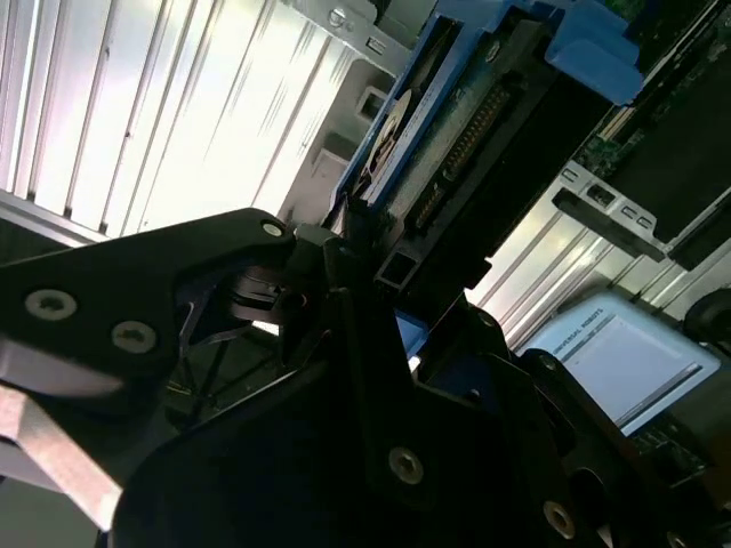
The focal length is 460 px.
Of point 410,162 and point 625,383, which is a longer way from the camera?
point 625,383
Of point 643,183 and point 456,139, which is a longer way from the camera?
point 643,183
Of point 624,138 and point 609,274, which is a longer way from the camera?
point 609,274
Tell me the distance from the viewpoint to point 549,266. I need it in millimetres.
roughly 535 mm
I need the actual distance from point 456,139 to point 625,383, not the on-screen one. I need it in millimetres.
roughly 604 mm
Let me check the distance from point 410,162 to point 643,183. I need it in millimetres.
roughly 359 mm
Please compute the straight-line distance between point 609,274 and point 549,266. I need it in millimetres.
roughly 74 mm
